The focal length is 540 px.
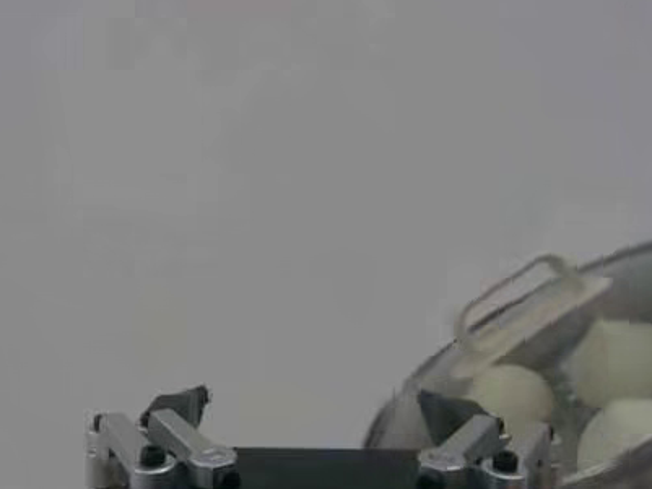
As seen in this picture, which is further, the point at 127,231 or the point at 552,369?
the point at 127,231

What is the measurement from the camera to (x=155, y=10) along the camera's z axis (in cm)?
67.9

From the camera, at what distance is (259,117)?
27.06 inches

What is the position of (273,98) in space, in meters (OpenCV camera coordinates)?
(-0.067, -0.186, 0.687)

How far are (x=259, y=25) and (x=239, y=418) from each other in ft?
1.658

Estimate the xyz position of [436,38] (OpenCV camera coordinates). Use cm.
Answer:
(13.4, -25.2, 67.4)

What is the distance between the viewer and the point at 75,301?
0.677 m

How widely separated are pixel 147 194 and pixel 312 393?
33.9 cm

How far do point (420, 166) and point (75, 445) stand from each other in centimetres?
57.6

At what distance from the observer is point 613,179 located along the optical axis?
68.7cm

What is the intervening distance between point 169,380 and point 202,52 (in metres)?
0.426

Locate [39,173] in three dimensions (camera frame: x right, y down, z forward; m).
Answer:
(-0.375, -0.094, 0.680)

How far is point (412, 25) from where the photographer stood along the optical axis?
674 millimetres

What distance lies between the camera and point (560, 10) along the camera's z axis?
26.73 inches

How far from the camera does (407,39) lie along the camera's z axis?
674mm

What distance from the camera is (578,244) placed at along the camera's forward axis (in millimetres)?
686

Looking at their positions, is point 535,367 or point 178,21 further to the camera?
point 178,21

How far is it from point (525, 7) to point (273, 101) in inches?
12.93

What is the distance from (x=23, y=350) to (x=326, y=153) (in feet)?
1.541

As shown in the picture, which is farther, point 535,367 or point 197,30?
point 197,30

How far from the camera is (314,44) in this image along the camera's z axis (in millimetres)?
684
